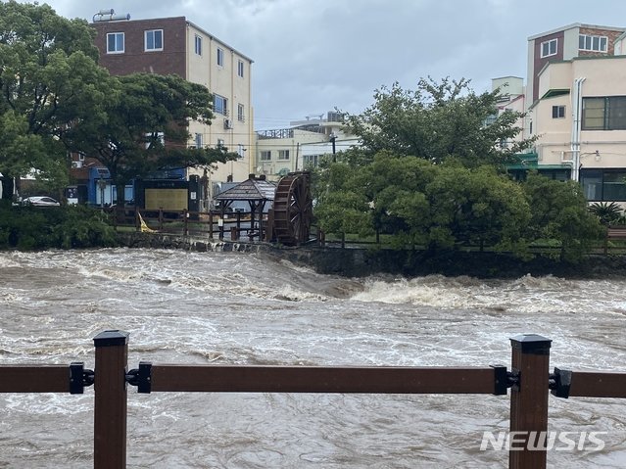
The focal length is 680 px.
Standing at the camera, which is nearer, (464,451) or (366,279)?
(464,451)

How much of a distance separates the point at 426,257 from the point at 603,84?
1181 centimetres

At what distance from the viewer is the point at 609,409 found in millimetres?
7709

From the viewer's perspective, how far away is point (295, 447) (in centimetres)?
622

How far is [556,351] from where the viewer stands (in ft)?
36.9

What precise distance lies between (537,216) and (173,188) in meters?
19.3

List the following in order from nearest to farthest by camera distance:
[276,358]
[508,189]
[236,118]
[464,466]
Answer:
[464,466] → [276,358] → [508,189] → [236,118]

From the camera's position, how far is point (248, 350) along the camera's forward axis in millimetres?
10579

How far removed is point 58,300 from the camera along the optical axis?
1556cm

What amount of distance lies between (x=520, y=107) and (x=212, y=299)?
3493 cm

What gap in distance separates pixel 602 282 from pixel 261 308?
1297 cm

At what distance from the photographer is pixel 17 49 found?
2454 cm

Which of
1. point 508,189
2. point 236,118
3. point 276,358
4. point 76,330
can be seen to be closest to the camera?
point 276,358

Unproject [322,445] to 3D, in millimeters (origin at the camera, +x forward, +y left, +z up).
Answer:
(6316, -91, -1974)

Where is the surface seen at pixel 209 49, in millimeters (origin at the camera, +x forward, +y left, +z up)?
(39754, 6097, 10872)

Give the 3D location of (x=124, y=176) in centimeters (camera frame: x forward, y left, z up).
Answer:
(3135, 871, 268)

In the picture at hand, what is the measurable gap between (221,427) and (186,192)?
95.4 feet

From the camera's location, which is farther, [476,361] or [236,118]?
[236,118]

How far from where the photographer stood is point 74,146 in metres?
29.0

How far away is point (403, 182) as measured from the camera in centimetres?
2295

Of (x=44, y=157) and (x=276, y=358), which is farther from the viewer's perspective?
(x=44, y=157)

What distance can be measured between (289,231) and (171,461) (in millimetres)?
19586

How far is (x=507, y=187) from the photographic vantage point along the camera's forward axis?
74.3ft
